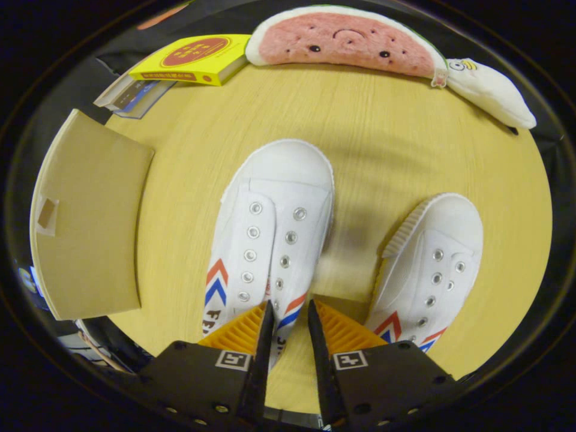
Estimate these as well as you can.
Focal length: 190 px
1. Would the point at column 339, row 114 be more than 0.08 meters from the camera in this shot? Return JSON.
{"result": true}
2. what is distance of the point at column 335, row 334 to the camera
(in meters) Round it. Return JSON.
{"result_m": 0.09}
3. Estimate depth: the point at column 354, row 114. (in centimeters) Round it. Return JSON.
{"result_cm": 18}
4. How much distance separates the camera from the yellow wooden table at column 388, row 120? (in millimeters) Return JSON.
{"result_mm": 174}
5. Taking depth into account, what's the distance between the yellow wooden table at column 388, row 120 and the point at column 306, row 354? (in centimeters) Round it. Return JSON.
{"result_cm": 31}
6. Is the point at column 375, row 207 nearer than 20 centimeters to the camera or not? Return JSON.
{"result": true}
